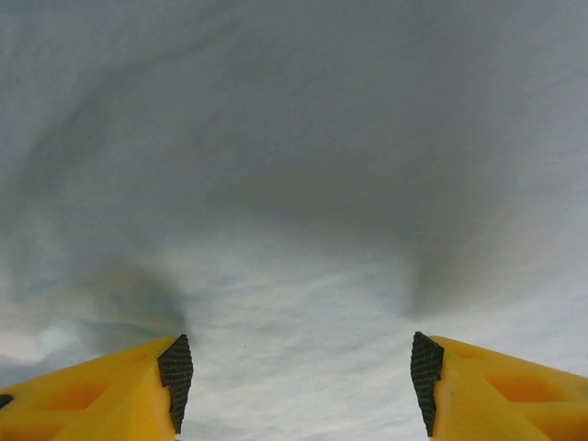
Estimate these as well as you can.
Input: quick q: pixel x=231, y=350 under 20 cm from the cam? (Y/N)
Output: Y
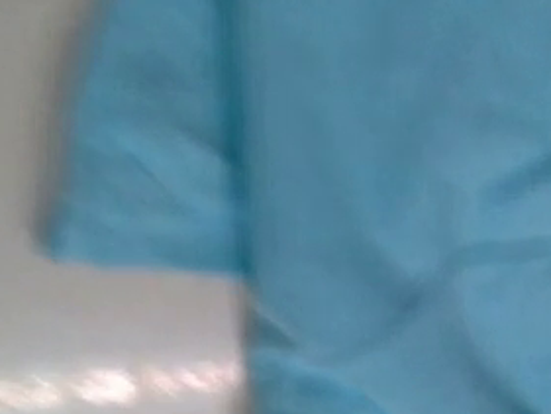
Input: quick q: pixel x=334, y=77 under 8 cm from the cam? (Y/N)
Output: N
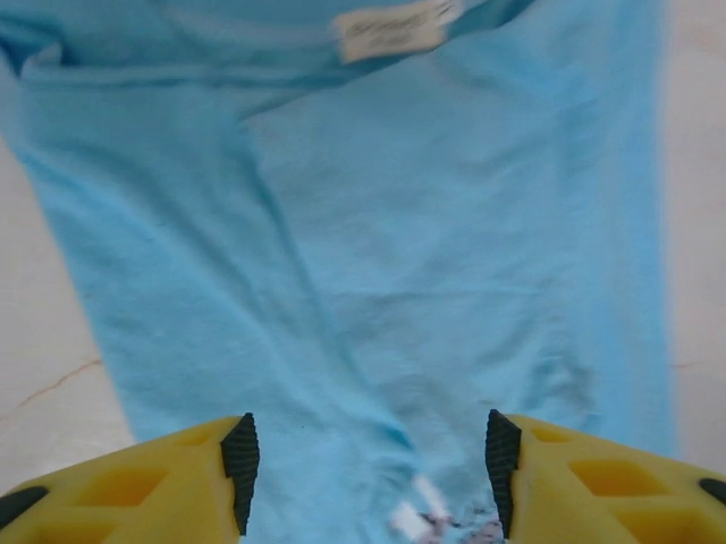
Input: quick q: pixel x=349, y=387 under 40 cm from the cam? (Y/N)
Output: Y
